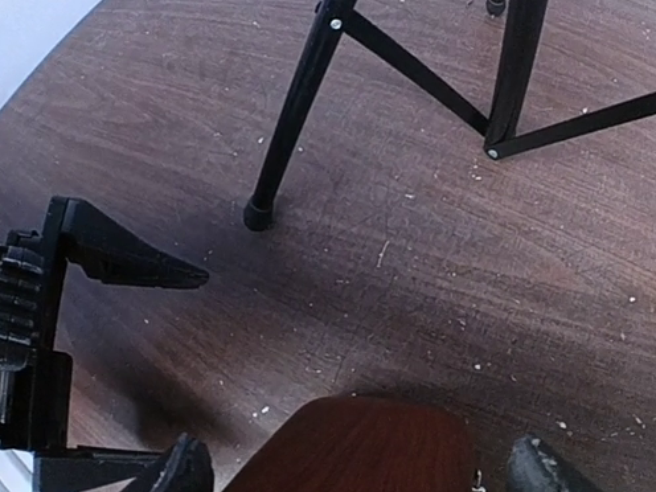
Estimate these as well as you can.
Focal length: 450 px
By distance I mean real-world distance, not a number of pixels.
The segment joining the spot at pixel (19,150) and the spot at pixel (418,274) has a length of 41 cm.
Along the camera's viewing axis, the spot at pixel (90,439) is 25 cm out.
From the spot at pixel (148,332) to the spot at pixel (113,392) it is 5 cm.
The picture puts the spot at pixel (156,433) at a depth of 25 cm.
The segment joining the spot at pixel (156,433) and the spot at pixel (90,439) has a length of 5 cm.
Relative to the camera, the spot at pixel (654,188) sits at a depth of 26 cm.
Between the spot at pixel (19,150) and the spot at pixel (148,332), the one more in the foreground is the spot at pixel (148,332).
